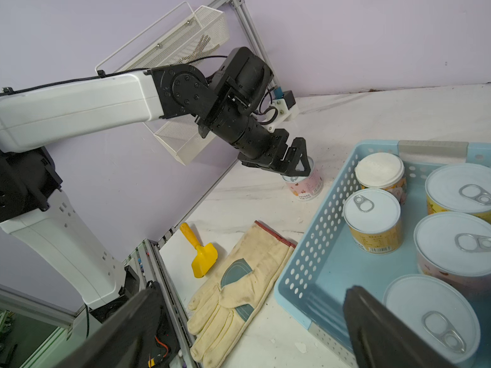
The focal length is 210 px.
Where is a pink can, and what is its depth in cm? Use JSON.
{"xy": [305, 187], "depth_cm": 44.7}
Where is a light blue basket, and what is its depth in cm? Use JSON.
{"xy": [328, 265], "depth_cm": 35.5}
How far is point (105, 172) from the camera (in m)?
0.615
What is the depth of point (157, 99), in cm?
26.8
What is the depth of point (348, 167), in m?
0.370
